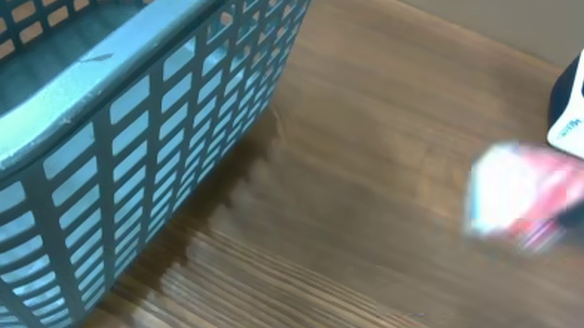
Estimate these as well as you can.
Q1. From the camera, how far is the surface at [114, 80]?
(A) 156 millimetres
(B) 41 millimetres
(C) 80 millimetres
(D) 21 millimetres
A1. A

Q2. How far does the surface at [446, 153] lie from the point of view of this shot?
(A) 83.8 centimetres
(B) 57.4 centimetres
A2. B

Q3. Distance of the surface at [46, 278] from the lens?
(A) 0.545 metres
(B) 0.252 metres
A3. B

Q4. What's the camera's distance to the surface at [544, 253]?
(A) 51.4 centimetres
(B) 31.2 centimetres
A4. A

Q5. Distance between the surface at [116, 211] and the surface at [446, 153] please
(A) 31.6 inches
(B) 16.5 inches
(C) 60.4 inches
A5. B

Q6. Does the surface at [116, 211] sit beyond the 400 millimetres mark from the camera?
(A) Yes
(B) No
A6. B

